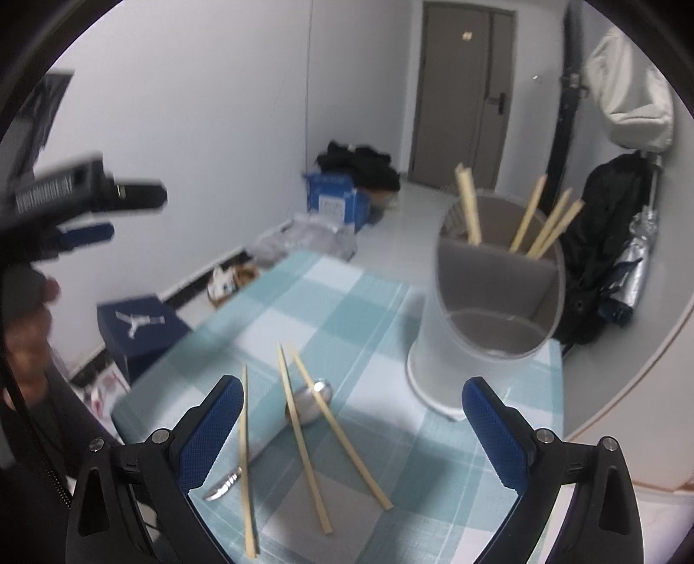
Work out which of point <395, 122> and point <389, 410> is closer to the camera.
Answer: point <389, 410>
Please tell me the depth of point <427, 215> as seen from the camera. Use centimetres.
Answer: 177.0 cm
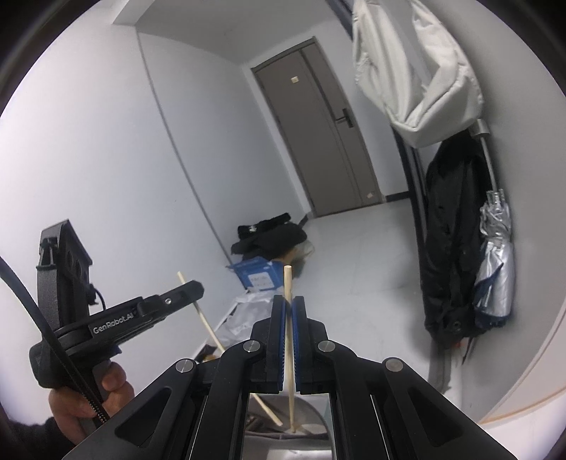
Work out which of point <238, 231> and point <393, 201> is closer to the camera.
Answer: point <238, 231>
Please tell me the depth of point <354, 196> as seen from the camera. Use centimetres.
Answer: 234.9 cm
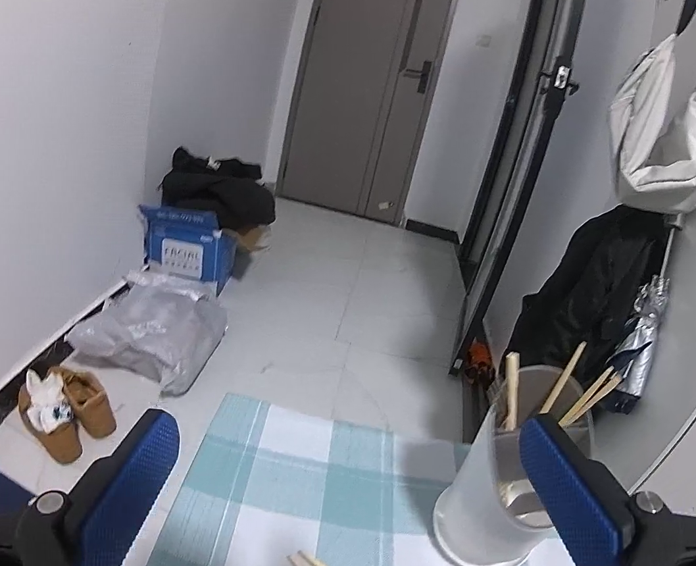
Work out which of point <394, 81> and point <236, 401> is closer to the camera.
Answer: point <236, 401>
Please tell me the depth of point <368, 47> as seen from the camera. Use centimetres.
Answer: 220.2 cm
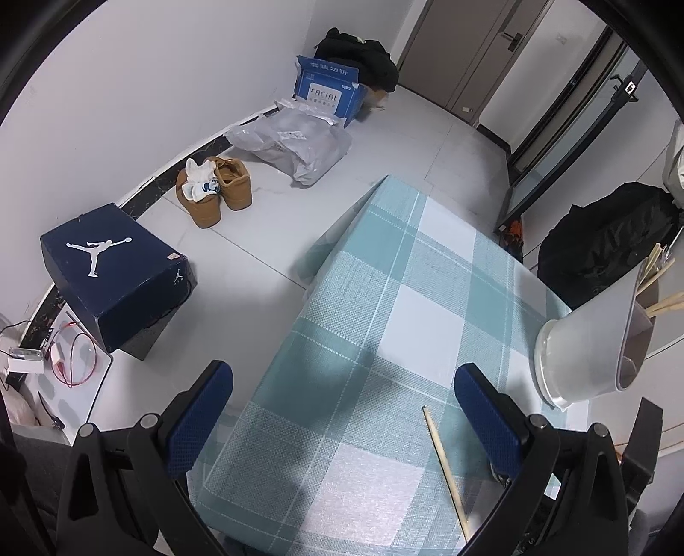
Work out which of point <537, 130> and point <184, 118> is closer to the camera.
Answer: point <184, 118>
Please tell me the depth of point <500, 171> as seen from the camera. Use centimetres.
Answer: 148.3 cm
